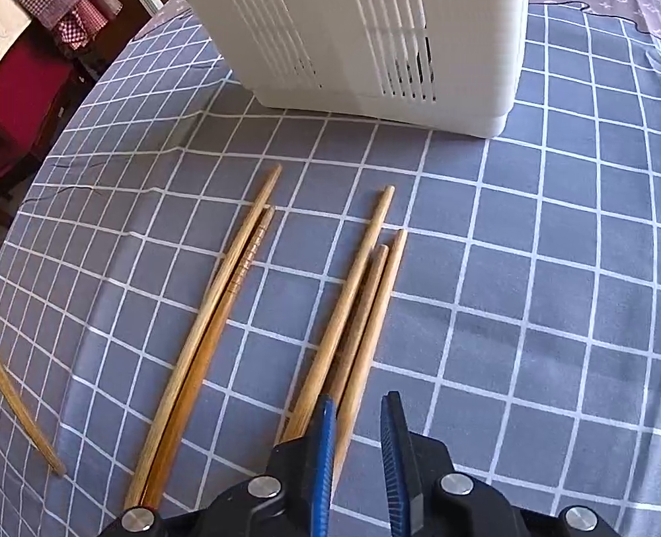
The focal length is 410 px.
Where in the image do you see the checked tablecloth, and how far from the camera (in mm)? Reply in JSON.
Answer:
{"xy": [619, 337], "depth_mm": 121}

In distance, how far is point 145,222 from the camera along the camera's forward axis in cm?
20.8

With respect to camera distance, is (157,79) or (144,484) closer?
(144,484)

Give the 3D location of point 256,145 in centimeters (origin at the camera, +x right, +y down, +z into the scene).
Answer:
(-3.9, -6.5, 20.5)

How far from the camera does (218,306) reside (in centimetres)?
17.0

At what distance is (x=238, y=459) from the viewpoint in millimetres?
144

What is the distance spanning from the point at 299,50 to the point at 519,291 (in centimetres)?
13.3

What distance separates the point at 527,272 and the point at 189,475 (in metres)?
0.159

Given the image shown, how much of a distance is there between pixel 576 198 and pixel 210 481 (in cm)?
19.1

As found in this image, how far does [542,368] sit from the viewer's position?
12.6 centimetres

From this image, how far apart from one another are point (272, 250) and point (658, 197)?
17.5 centimetres

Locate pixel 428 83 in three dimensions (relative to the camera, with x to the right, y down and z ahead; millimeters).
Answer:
(38, -75, 149)

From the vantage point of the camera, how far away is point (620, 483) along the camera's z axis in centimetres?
10.1

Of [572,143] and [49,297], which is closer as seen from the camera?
[572,143]

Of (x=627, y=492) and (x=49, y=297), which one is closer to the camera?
(x=627, y=492)

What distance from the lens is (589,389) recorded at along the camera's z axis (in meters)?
0.118

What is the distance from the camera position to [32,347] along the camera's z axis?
8.12 inches

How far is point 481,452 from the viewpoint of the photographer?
12.2cm
